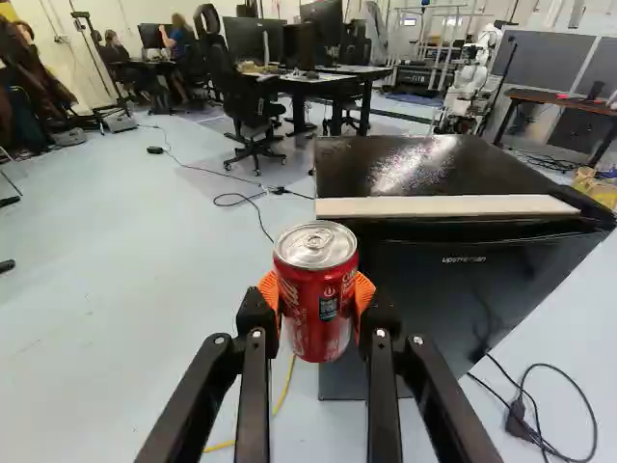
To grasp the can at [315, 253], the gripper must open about 5.0 cm.
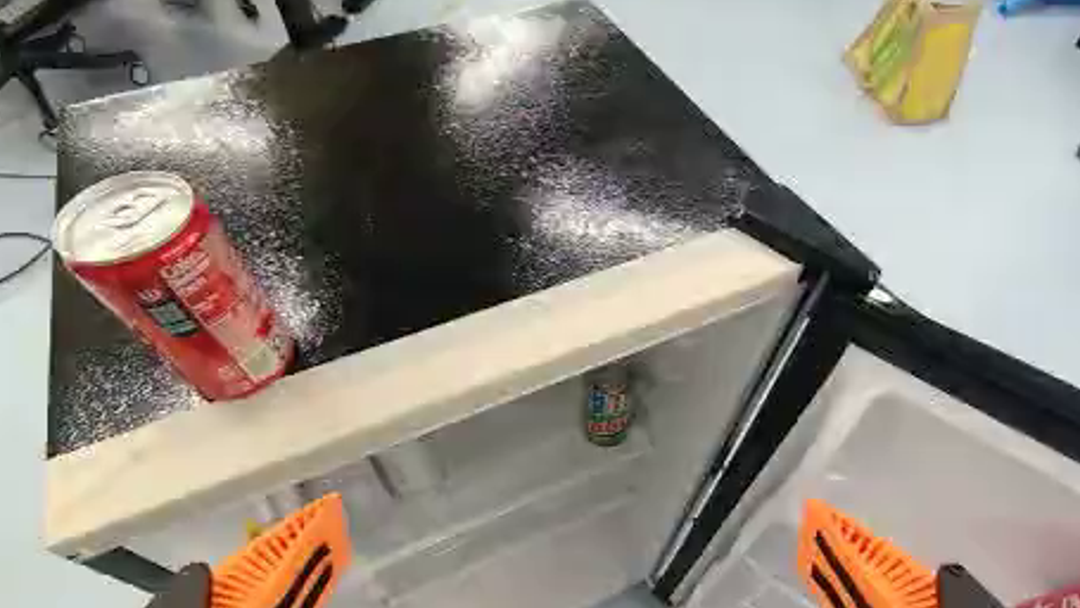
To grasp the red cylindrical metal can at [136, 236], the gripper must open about 5.5 cm.
